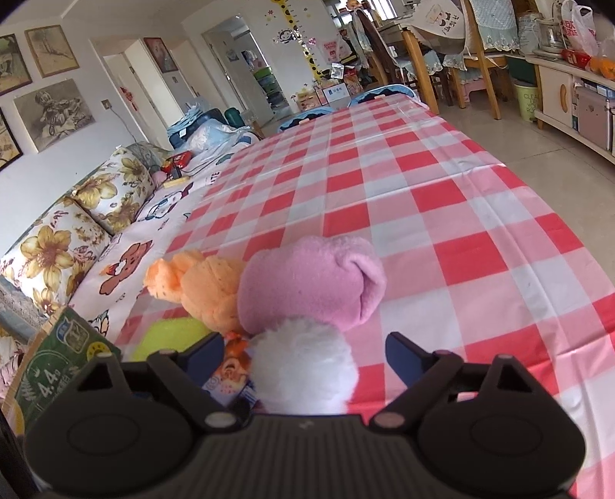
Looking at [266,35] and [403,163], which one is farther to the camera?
[266,35]

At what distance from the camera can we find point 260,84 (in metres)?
3.962

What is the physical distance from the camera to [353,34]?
5.557 feet

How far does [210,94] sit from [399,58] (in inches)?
102.20

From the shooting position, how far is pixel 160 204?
1.188 meters

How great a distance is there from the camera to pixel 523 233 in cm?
19.2

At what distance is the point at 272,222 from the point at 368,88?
11.954 feet

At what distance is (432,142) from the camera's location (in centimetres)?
37.8

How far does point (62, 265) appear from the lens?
798mm

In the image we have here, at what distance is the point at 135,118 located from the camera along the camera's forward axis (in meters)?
1.729

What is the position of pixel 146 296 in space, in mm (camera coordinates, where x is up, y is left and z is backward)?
(-40, 249, -398)

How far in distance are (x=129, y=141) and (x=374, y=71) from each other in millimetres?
1992

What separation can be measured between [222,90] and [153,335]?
4.065m

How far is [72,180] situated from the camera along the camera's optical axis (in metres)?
1.163

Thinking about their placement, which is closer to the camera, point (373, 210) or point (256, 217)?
point (373, 210)

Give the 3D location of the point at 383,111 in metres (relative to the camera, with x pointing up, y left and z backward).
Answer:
(0.388, -0.188, -0.606)

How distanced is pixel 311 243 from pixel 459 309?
111 millimetres

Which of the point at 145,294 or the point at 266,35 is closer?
the point at 145,294

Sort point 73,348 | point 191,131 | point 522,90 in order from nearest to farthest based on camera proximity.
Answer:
point 73,348 < point 522,90 < point 191,131

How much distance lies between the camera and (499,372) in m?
0.067

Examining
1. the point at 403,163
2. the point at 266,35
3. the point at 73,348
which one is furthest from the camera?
the point at 266,35

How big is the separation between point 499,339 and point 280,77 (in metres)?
4.081

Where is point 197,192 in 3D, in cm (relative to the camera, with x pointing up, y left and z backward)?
(30.3, 42.4, -103.9)
